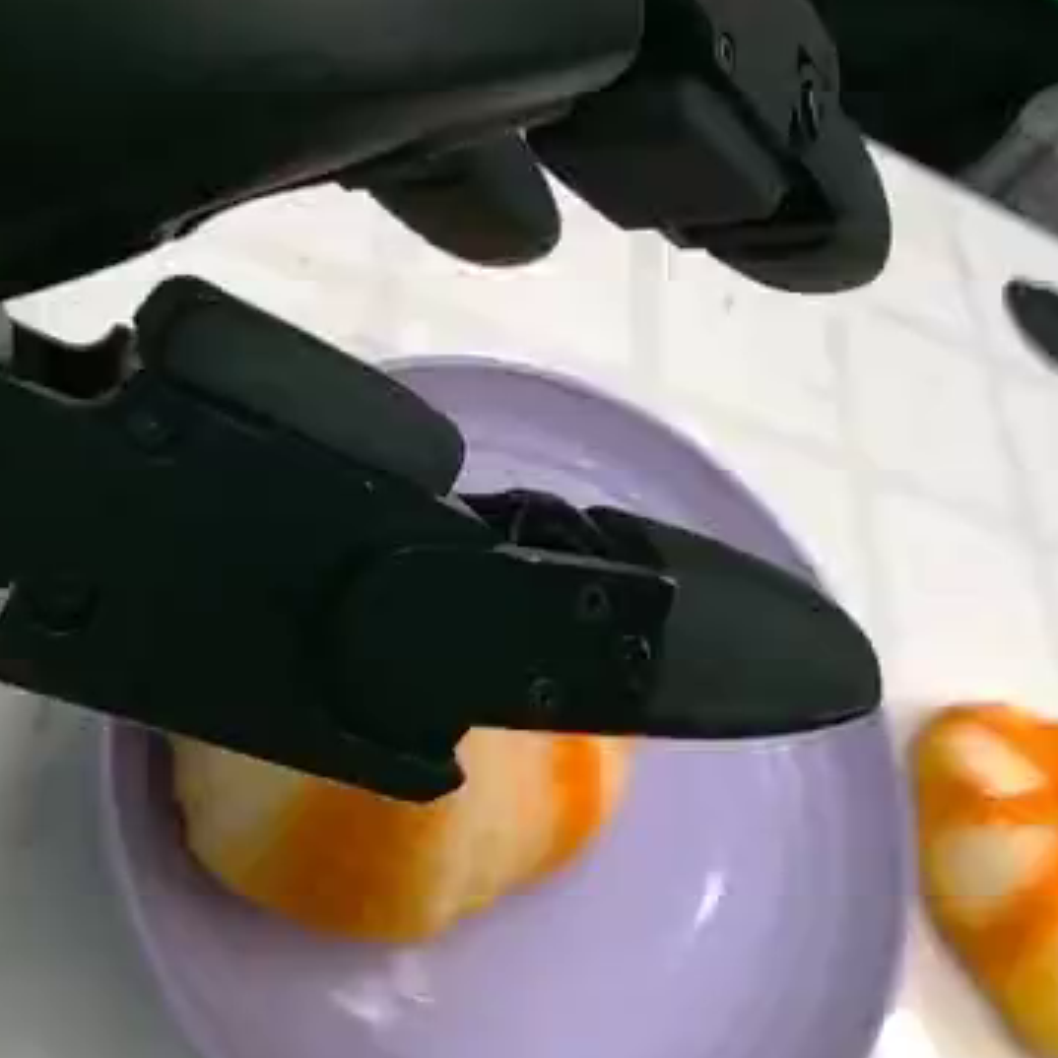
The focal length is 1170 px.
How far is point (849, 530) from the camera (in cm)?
39.8
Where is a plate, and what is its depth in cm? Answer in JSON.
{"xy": [710, 967], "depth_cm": 27.0}
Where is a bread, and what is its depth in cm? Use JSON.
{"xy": [385, 849], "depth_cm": 21.2}
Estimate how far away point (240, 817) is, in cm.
21.1
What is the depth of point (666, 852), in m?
0.283
